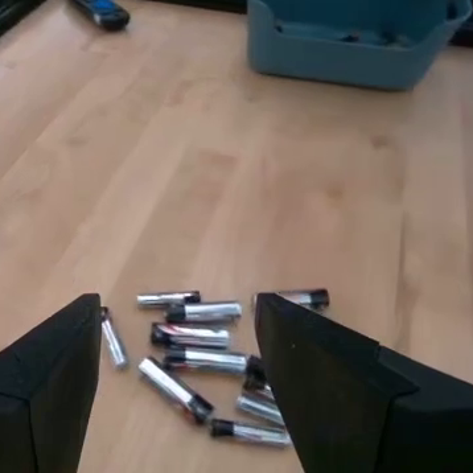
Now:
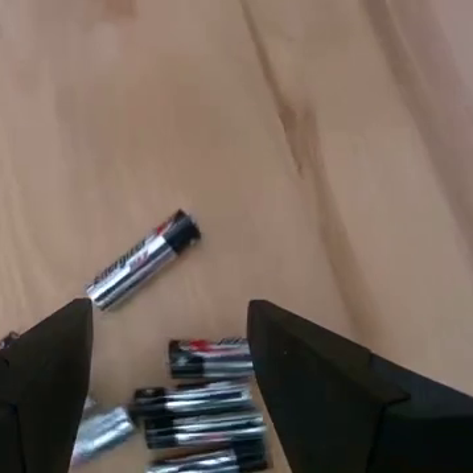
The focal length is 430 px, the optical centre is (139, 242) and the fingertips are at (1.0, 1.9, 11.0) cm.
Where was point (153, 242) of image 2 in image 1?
[303, 297]
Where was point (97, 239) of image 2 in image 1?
[268, 277]
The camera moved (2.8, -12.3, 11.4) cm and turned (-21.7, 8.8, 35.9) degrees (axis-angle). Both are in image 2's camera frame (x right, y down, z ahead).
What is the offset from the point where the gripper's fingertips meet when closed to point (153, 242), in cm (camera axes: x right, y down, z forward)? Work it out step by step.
In image 1: (303, 297)
Lens distortion: small
Without the rotation = (303, 297) rotated by (21.7, -8.8, -35.9) degrees = (193, 53)
Parallax in y = 53 − 242 = -189 px
Pixels from centre = 53 − 242 = -189 px
Depth = (focal length × move down − pixels from centre × move ahead) ÷ parallax = (430 × (-12.3) − (-189) × 11.4) ÷ (-189) = (-5289 − (-2154.6)) ÷ (-189) = -3134.4 ÷ (-189) = 16.6 cm
Right of the camera = (x − centre x) × depth ÷ focal length = (153 − 139) × 16.6 ÷ 430 = 0.5 cm
Down from the camera = (y − centre y) × depth ÷ focal length = (242 − 242) × 16.6 ÷ 430 = 0.0 cm
From the fingertips = (right, down, depth) − fingertips = (0.5, 0.0, 16.6) − (1.0, 1.9, 11.0) = (-0.5, -1.9, 5.6) cm
Between the fingers? no
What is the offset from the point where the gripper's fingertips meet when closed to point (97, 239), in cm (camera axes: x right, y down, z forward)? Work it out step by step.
In image 1: (268, 277)
Lens distortion: small
Without the rotation = (268, 277) rotated by (21.7, -8.8, -35.9) degrees = (153, 55)
Parallax in y = 55 − 239 = -184 px
Pixels from centre = 55 − 242 = -187 px
Depth = (focal length × move down − pixels from centre × move ahead) ÷ parallax = (430 × (-12.3) − (-187) × 11.4) ÷ (-184) = (-5289 − (-2131.8)) ÷ (-184) = -3157.2 ÷ (-184) = 17.2 cm
Right of the camera = (x − centre x) × depth ÷ focal length = (97 − 139) × 17.2 ÷ 430 = -1.7 cm
Down from the camera = (y − centre y) × depth ÷ focal length = (239 − 242) × 17.2 ÷ 430 = -0.1 cm
From the fingertips = (right, down, depth) − fingertips = (-1.7, -0.1, 17.2) − (1.0, 1.9, 11.0) = (-2.7, -2.0, 6.2) cm
Between the fingers? no
